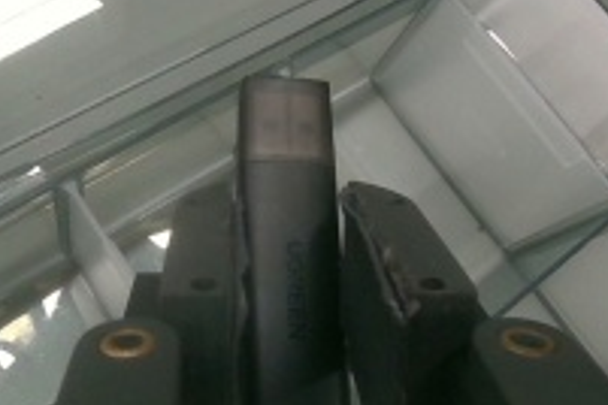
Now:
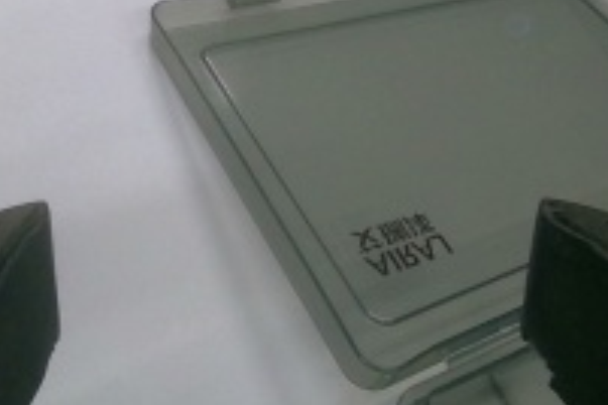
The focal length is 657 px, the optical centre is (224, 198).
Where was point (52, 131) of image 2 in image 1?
out of view
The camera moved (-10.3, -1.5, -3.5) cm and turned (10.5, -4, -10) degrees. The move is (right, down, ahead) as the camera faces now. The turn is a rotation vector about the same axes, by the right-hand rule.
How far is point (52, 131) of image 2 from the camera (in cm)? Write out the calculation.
Same point in image 1: out of view, so can't triangulate
Estimated depth ≈ 18.8 cm
